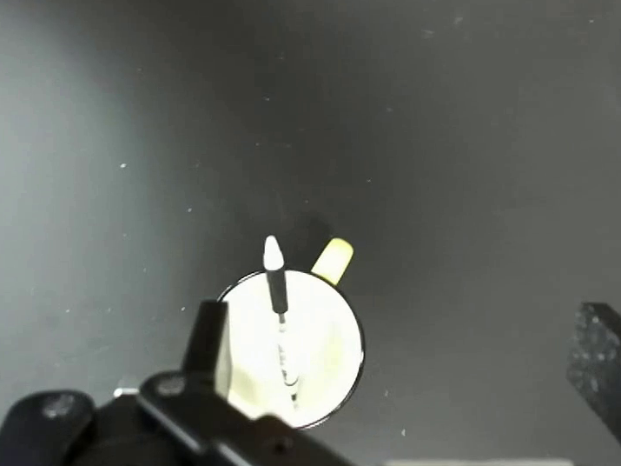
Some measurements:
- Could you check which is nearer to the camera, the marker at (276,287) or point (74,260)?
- The marker at (276,287) is nearer.
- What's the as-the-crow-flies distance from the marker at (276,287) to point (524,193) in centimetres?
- Roughly 22.3cm in a straight line.
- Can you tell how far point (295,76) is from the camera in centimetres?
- Maybe 48.9cm.
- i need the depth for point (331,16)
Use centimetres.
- Estimated at 49.9cm.
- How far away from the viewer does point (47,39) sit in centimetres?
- 48.0cm, roughly.
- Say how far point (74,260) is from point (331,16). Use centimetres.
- About 26.8cm.
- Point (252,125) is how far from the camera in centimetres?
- Roughly 48.0cm from the viewpoint.
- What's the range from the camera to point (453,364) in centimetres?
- 46.2cm from the camera.
